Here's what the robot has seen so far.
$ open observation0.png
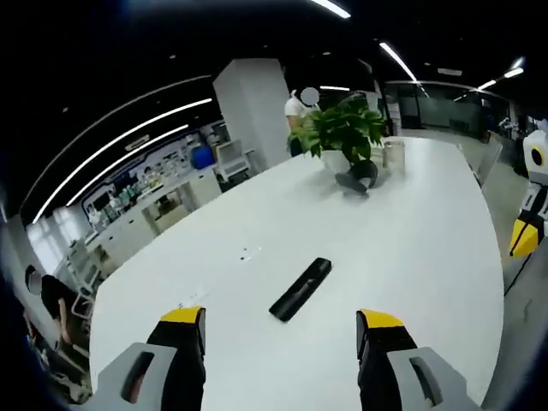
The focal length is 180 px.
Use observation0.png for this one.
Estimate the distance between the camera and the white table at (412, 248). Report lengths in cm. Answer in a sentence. The white table at (412, 248) is at a depth of 30.6 cm.
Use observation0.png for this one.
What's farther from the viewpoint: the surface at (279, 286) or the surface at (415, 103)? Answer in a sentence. From the camera's viewpoint, the farther of the surface at (279, 286) and the surface at (415, 103) is the surface at (415, 103).
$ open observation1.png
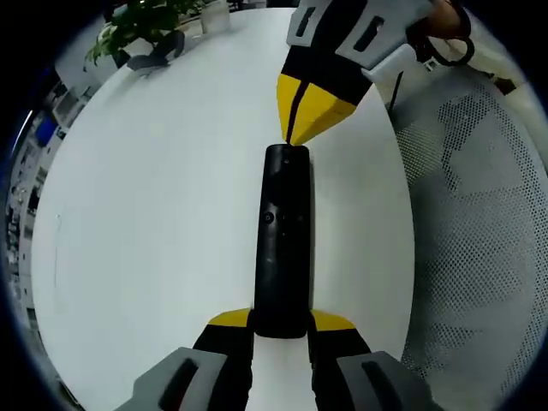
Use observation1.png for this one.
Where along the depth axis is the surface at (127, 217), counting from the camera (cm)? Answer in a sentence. From the lens, the surface at (127, 217) is about 14.6 cm away.
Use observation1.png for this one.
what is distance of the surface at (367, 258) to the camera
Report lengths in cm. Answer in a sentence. The surface at (367, 258) is at a depth of 13.6 cm.
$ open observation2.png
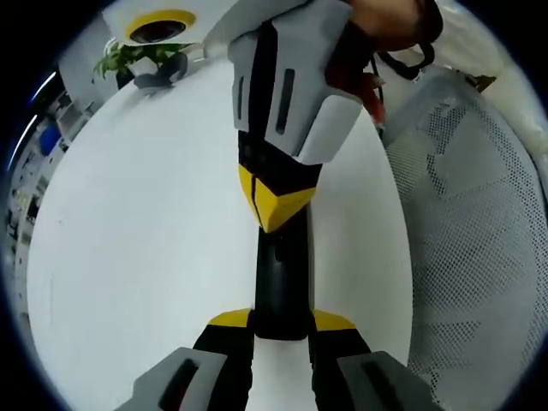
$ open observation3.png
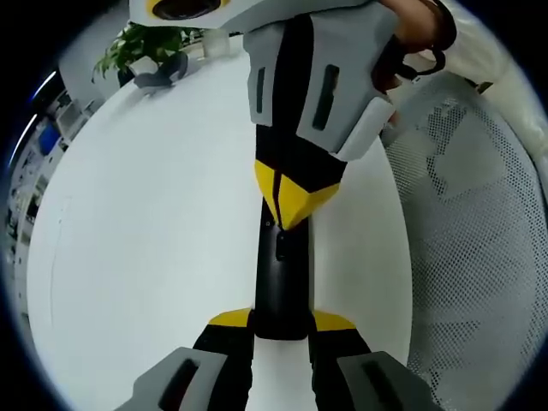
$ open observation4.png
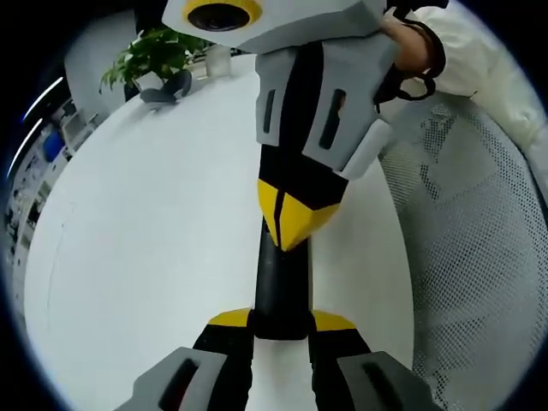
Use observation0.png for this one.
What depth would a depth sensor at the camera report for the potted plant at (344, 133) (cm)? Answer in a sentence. The distance between the lens and the potted plant at (344, 133) is 52.8 cm.
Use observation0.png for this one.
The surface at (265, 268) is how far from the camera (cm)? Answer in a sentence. The estimated depth of the surface at (265, 268) from the camera is 39.6 cm.
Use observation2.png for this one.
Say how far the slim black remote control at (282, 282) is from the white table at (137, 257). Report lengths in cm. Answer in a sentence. The slim black remote control at (282, 282) and the white table at (137, 257) are 15.0 cm apart.
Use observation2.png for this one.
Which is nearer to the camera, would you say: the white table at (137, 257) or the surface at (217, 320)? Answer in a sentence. Of the two, the white table at (137, 257) and the surface at (217, 320), the one nearest the camera is the surface at (217, 320).
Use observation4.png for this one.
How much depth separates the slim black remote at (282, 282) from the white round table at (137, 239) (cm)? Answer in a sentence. The depth gap between the slim black remote at (282, 282) and the farther white round table at (137, 239) is 3.6 cm.
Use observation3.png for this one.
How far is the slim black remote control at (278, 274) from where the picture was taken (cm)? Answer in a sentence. Measured from the camera, the slim black remote control at (278, 274) is 12.6 cm away.
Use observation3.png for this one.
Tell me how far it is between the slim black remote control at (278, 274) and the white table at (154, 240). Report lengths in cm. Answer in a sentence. The slim black remote control at (278, 274) and the white table at (154, 240) are 12.8 cm apart.
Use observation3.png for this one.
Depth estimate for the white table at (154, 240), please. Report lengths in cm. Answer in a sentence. As far as I can tell, the white table at (154, 240) is 14.7 cm from the camera.
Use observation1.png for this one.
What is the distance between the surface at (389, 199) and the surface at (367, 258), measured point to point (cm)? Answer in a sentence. The surface at (389, 199) and the surface at (367, 258) are 6.0 cm apart.
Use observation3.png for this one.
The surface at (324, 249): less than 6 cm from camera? no
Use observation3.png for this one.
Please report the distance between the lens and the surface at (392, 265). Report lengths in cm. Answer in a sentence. The distance between the lens and the surface at (392, 265) is 13.8 cm.
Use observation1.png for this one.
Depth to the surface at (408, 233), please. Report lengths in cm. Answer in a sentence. The distance from the camera to the surface at (408, 233) is 14.0 cm.
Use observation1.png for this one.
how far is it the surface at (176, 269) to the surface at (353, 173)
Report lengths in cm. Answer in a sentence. The distance of the surface at (176, 269) from the surface at (353, 173) is about 18.0 cm.
